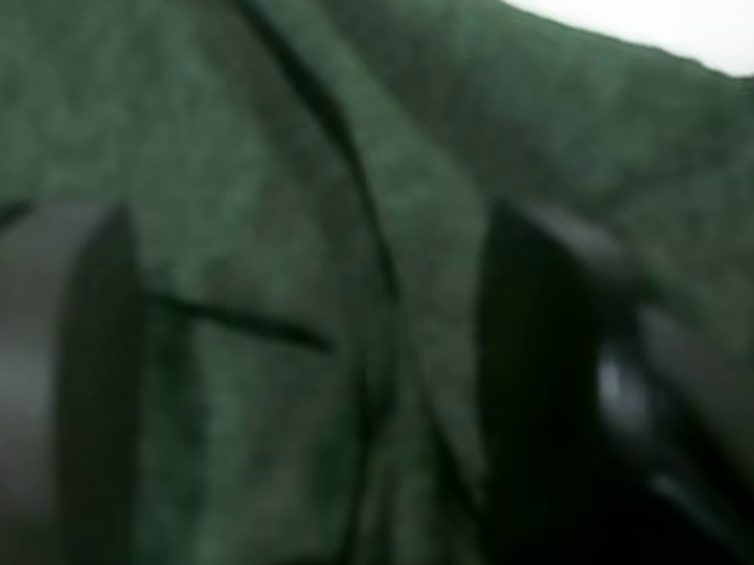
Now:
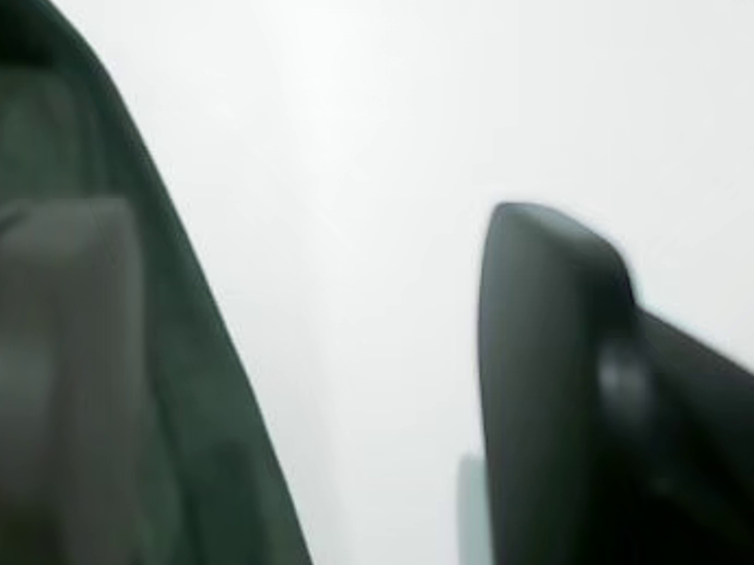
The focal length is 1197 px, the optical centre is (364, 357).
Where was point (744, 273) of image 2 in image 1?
out of view
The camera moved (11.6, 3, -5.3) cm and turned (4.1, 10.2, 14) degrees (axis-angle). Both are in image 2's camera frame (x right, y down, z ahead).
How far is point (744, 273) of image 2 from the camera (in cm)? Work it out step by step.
In image 1: out of view, so can't triangulate
Depth ≈ 23.6 cm
